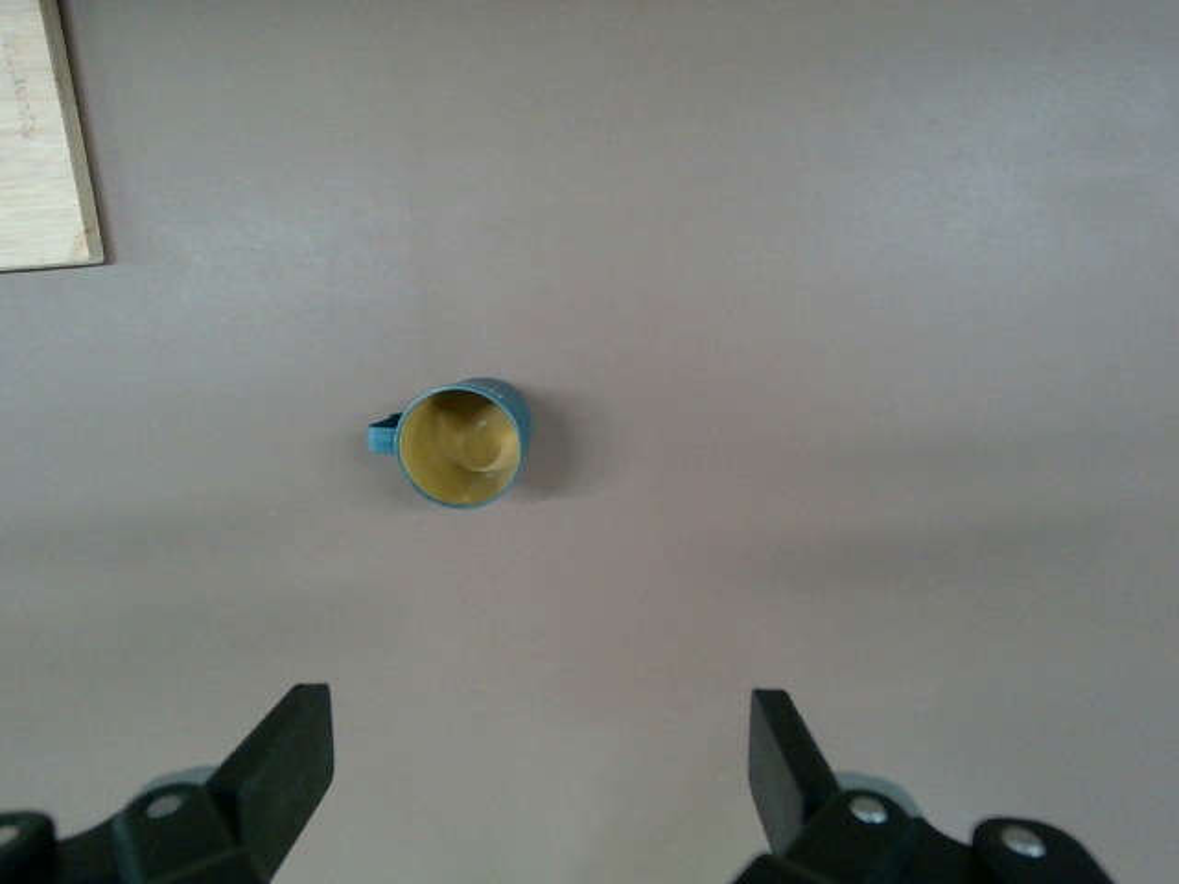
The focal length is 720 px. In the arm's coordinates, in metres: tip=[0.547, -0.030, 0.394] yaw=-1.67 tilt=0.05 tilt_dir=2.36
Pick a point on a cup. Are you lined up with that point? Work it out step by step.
Cup: pixel (461, 437)
Spot straight below the gripper: (590, 444)
Error right in the picture ≈ -0.099 m
Error up in the picture ≈ 0.007 m
Picture right, in the arm's axes = (cos(yaw), sin(yaw)) = (cos(-1.67), sin(-1.67)) = (-0.099, -0.995)
Picture up, in the arm's axes = (-sin(yaw), cos(yaw)) = (0.995, -0.099)
Move = error right × picture right + error up × picture up = -0.099 × (-0.099, -0.995) + 0.007 × (0.995, -0.099) = (0.017, 0.098) m
Target = tip + move = (0.547, -0.030) + (0.017, 0.098) = (0.564, 0.068) m
Distance to move = √(0.017² + 0.098²) = 0.099 m
Lined up (within 0.02 m)? 0.099 ≥ 0.02, so no
